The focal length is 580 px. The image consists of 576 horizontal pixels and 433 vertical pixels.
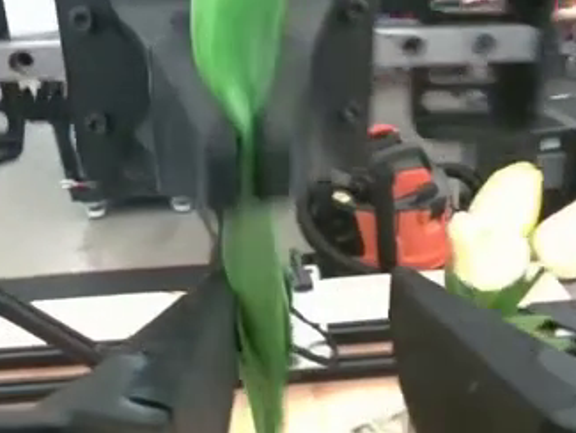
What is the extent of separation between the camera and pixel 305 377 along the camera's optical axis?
630mm

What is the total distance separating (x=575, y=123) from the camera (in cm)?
208.0

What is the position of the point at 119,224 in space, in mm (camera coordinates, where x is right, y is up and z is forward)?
(-815, -36, 2727)

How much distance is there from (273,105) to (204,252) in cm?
242.8

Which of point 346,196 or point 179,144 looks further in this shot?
point 346,196

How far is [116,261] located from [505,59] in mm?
2427

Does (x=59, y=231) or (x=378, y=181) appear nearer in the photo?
(x=378, y=181)

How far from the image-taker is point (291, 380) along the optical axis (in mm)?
630

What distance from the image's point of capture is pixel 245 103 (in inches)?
3.56

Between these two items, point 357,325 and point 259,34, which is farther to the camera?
point 357,325

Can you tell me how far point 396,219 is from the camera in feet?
5.918

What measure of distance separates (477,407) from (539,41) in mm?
127

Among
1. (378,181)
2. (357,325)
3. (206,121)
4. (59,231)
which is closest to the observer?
(206,121)

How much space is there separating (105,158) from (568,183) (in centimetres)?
226.3

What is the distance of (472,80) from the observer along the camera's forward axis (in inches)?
6.95

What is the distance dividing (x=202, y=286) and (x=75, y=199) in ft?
10.104

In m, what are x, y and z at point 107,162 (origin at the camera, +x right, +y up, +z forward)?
(-0.046, 0.014, 0.142)

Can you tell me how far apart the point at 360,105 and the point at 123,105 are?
0.194 feet

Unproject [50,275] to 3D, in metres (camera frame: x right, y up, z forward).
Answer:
(-1.004, -0.249, 2.376)

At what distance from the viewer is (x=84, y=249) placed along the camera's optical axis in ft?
8.361

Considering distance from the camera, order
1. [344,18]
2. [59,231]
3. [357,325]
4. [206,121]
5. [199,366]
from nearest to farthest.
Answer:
[199,366] < [206,121] < [344,18] < [357,325] < [59,231]

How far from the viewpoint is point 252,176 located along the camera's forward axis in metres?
0.091

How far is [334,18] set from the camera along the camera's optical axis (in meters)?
0.132
